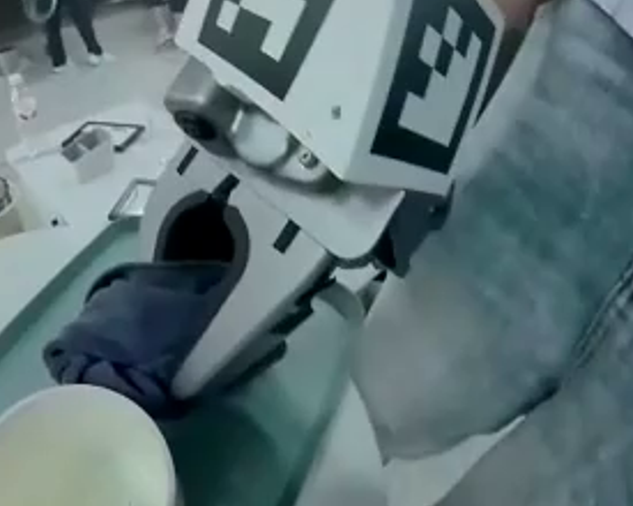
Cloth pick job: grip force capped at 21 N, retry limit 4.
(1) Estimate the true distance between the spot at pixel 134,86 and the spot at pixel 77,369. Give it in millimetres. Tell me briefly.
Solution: Close to 3031 mm.
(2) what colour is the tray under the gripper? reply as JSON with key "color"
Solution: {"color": "green"}
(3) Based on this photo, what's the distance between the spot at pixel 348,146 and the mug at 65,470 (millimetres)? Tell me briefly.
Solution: Estimated: 132 mm.
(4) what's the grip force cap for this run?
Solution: 21 N
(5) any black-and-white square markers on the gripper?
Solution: Yes, on its white faces
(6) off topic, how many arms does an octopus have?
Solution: An octopus has eight arms.
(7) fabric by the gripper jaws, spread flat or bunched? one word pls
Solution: Bunched
